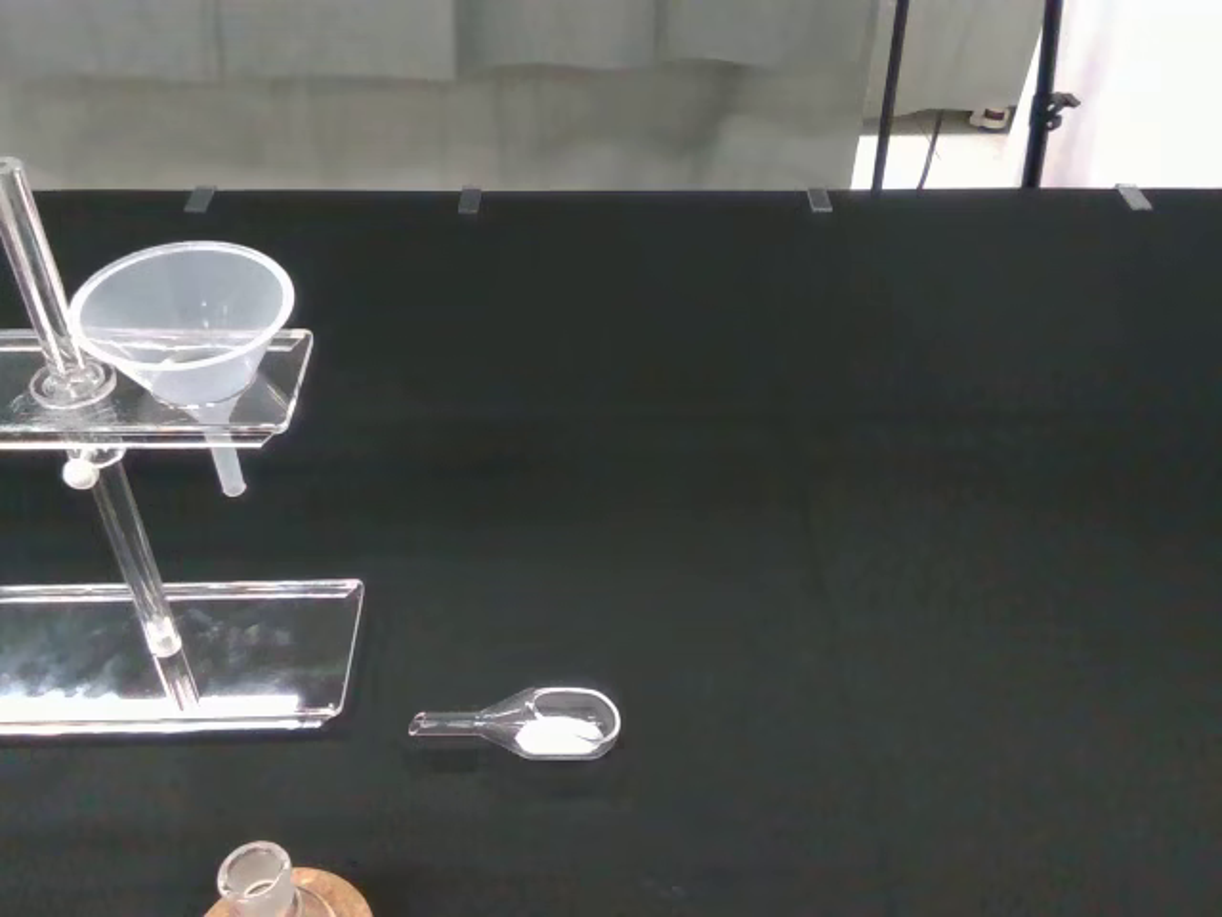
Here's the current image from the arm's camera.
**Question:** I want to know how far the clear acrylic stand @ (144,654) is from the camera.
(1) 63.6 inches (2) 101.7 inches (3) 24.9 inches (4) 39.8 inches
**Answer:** (3)

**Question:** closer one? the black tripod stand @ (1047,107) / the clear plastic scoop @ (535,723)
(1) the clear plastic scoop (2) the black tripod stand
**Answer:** (1)

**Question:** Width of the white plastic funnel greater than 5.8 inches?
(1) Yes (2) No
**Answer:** (2)

